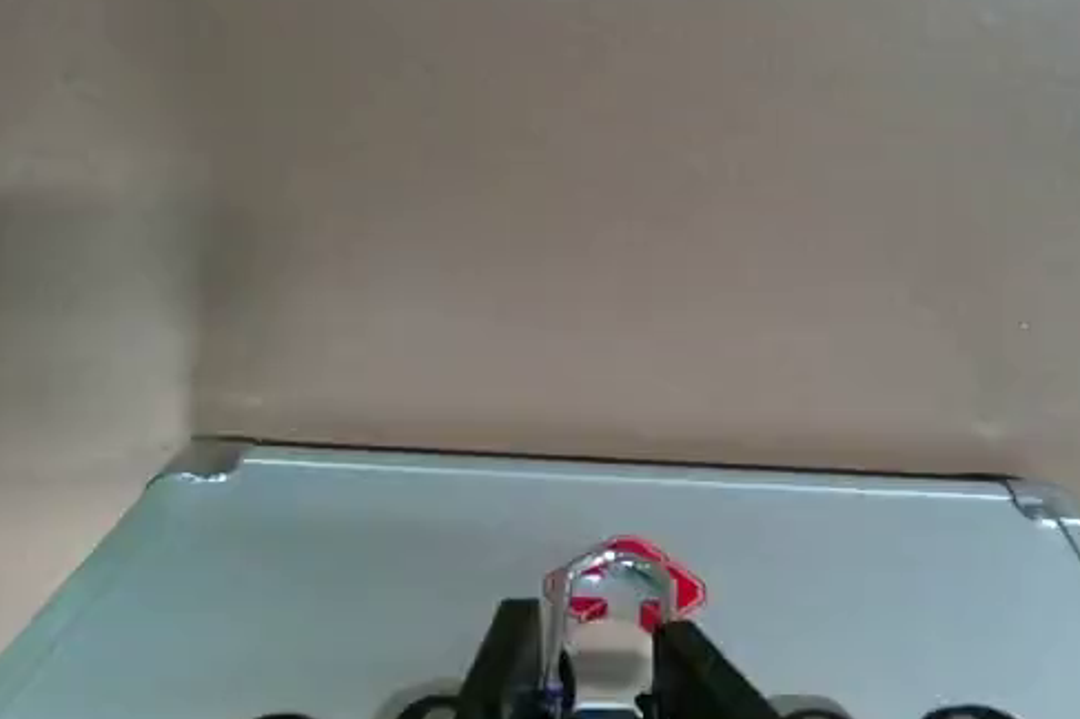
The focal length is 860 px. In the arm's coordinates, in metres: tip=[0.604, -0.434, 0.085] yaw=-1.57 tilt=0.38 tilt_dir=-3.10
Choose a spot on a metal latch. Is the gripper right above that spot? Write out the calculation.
Metal latch: pixel (608, 693)
Going straight down, the gripper lands at: (610, 648)
Error right in the picture ≈ -0.001 m
Error up in the picture ≈ -0.003 m
Picture right, in the arm's axes = (cos(yaw), sin(yaw)) = (cos(-1.57), sin(-1.57)) = (0.001, -1.000)
Picture up, in the arm's axes = (-sin(yaw), cos(yaw)) = (1.000, 0.001)
Move = error right × picture right + error up × picture up = -0.001 × (0.001, -1.000) + (-0.003) × (1.000, 0.001) = (-0.003, 0.001) m
New position = tip + move = (0.604, -0.434) + (-0.003, 0.001) = (0.601, -0.433) m
Distance to move = √((-0.003)² + 0.001²) = 0.003 m
Lined up (within 0.02 m)? 0.003 < 0.02, so yes
